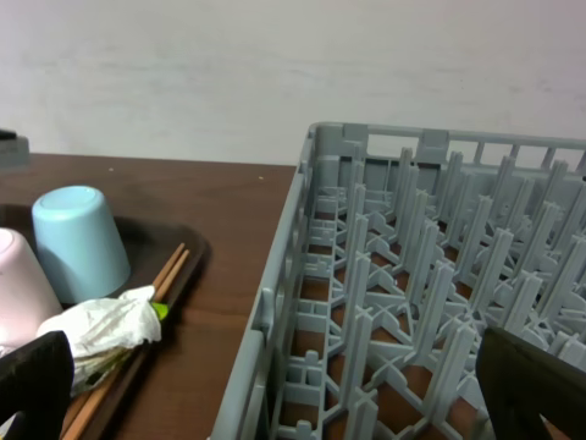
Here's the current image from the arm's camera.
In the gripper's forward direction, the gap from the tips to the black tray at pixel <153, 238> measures 30.8 cm.
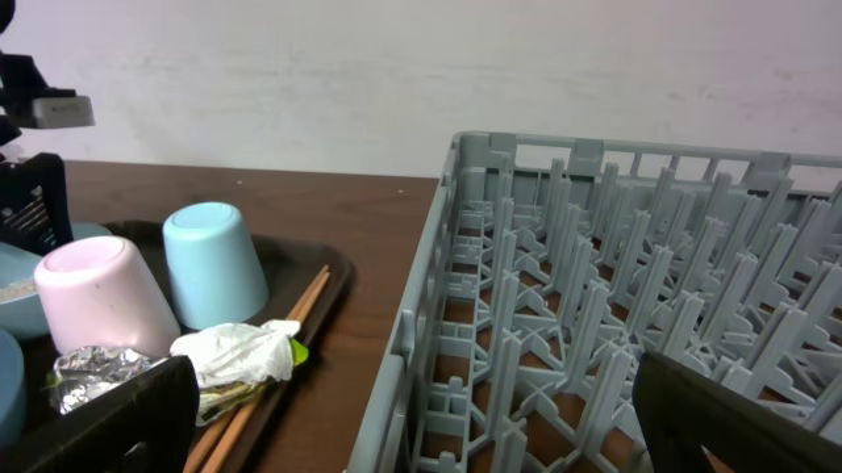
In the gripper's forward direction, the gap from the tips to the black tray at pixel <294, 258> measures 30.6 cm.
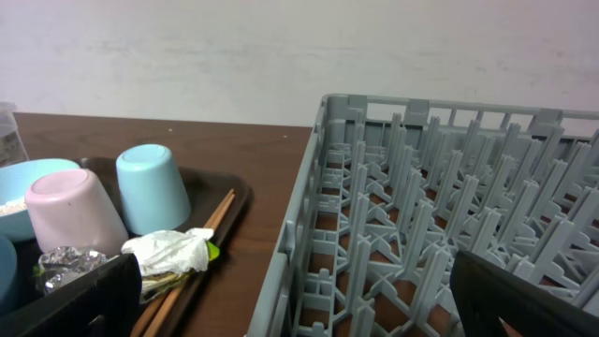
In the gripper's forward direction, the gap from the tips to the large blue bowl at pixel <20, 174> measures 24.2 cm.
